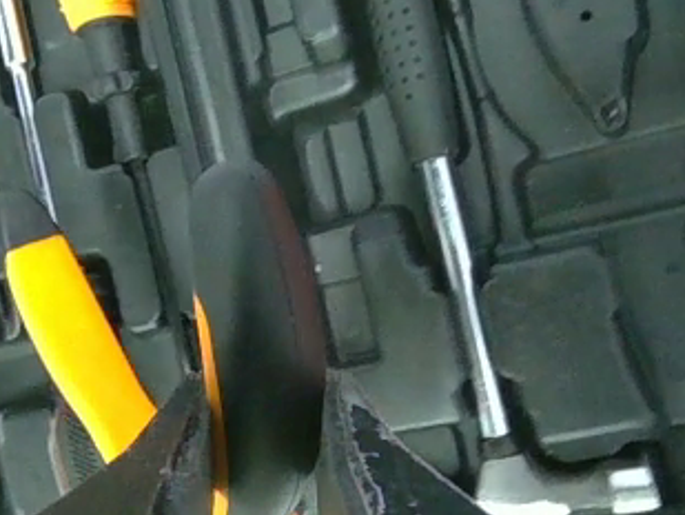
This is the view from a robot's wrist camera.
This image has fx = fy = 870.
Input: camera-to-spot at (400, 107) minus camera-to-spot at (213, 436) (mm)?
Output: 129 millimetres.
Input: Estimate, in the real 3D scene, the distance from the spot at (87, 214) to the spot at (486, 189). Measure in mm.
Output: 120 millimetres.
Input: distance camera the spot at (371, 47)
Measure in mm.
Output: 243 millimetres.
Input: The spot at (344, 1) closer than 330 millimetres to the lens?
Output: Yes.
